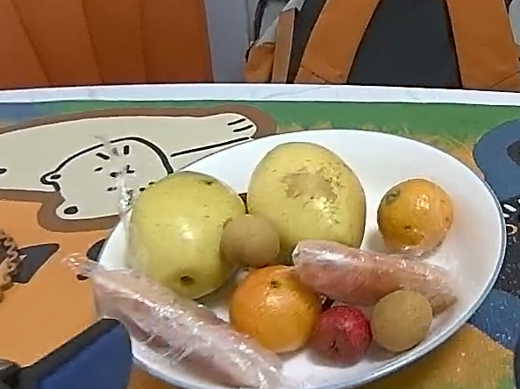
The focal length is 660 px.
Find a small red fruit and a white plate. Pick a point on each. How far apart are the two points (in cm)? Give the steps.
Small red fruit: at (344, 333), depth: about 27.9 cm
White plate: at (480, 245), depth: about 30.5 cm
Gap across the image: about 7.5 cm
Depth gap = 30.5 - 27.9 = 2.6 cm
Total distance = sqrt(gap across the image^2 + depth gap^2) = sqrt(7.5^2 + 2.6^2) = 7.9 cm
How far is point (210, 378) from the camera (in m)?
0.255
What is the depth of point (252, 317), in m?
0.285
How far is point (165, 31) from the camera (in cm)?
110.6
